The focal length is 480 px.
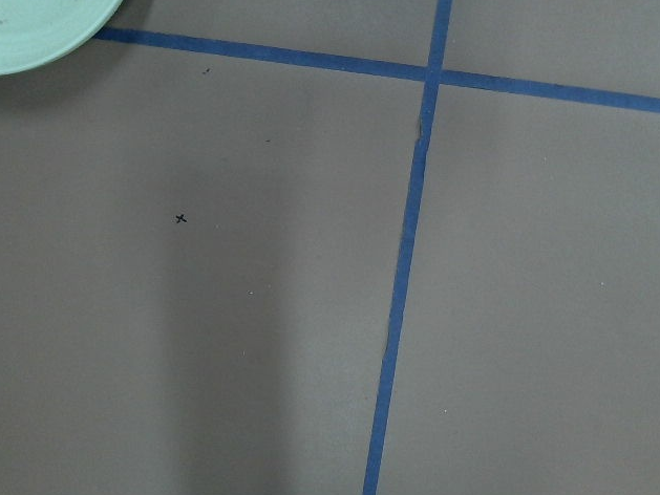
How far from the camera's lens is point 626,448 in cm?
35.7

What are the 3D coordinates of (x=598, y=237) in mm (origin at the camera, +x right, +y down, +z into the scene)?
(191, -7, 345)

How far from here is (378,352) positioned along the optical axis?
1.172 ft

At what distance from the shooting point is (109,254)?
35.8 cm

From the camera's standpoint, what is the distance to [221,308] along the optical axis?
358 mm

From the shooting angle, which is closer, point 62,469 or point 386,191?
point 386,191

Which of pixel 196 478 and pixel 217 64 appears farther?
pixel 196 478

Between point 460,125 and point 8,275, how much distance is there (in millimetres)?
348

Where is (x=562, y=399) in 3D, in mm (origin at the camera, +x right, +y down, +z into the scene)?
(171, 112, 356)

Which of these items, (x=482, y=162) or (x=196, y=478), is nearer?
(x=482, y=162)

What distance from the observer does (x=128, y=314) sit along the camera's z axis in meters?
0.361

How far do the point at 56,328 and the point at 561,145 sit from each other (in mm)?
392

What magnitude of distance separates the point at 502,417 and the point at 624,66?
264mm

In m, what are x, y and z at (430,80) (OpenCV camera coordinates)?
(0.070, -0.117, 0.339)

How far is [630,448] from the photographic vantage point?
0.357 metres

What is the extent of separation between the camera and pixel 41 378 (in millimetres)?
367

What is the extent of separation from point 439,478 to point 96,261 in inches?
11.91

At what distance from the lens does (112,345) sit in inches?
14.31

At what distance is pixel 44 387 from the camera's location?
368 millimetres

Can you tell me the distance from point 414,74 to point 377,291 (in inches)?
6.12

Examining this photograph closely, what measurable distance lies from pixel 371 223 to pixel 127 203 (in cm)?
17.8
